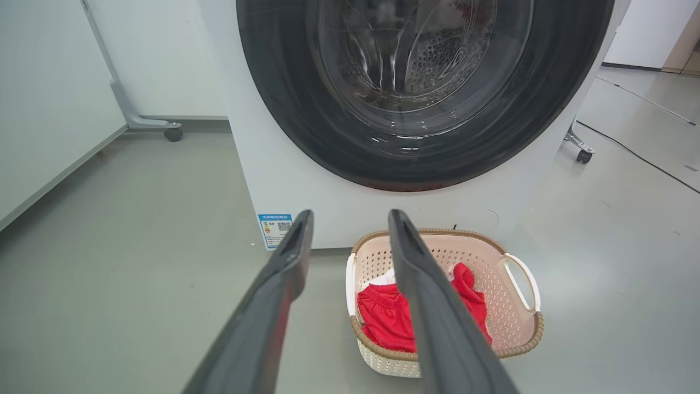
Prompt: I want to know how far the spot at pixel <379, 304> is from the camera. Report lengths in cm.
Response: 49.6 centimeters

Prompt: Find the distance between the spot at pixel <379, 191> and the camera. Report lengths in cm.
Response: 53.2 centimeters

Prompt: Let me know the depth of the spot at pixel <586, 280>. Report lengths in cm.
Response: 66.0 centimeters

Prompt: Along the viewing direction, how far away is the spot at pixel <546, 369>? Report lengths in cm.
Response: 48.8 centimeters

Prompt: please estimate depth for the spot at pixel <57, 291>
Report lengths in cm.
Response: 54.1 centimeters

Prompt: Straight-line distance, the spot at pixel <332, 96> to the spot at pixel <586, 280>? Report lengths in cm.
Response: 76.7 centimeters

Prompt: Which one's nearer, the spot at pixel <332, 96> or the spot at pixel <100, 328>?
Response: the spot at pixel <332, 96>

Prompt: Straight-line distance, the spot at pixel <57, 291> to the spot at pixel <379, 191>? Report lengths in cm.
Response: 73.0 centimeters

